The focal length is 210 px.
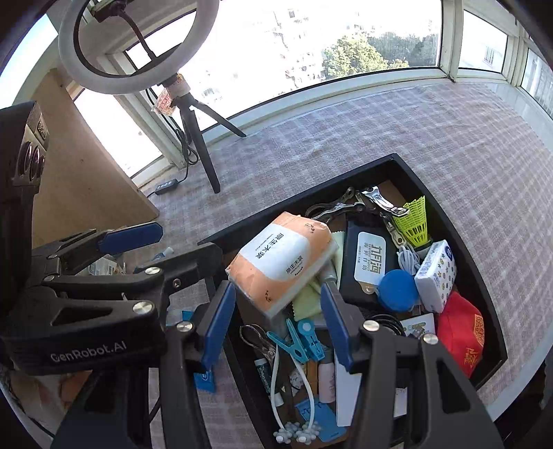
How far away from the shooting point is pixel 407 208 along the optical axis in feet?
0.74

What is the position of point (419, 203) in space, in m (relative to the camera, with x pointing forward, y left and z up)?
(0.217, -0.173, 0.032)

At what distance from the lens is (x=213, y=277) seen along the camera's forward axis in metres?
0.26

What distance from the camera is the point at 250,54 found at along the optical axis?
0.34 m

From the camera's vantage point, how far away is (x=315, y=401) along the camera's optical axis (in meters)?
0.19

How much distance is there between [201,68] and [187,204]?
0.30 m

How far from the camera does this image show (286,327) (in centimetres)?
22.3

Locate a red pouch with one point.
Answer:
(461, 333)

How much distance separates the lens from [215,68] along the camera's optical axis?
13.49 inches

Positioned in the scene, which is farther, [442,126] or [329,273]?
[442,126]

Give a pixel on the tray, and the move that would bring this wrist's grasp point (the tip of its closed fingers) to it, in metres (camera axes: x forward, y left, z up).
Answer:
[304,193], offset (0.147, -0.035, 0.085)

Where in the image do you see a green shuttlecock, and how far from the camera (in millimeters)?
[416,222], 223 millimeters

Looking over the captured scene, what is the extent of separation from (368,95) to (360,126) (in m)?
0.14

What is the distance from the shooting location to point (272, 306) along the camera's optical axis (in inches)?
8.21

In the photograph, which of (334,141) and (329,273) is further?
(334,141)

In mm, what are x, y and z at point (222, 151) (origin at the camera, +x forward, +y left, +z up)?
(431, 118, 170)

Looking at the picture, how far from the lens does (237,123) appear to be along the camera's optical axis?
0.44m

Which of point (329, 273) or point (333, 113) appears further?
point (333, 113)

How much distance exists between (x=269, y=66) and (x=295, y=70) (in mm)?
63

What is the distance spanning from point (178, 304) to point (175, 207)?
198 mm
